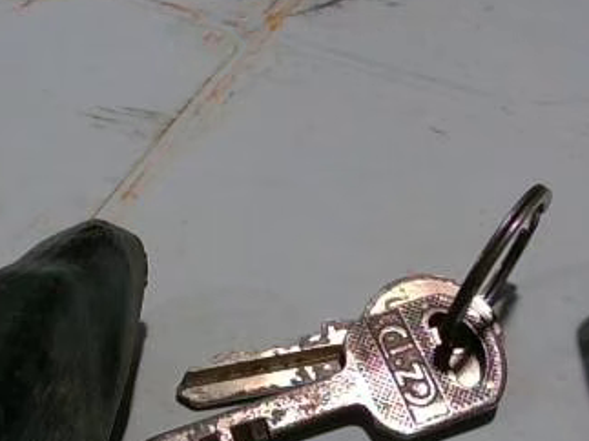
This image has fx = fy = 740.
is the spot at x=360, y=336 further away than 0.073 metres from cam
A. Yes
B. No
A
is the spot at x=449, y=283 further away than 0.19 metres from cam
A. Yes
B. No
B
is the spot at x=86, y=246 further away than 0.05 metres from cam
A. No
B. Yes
B
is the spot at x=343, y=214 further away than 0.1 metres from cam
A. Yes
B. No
A
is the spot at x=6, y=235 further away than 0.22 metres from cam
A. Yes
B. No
B
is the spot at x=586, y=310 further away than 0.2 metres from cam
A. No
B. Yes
A
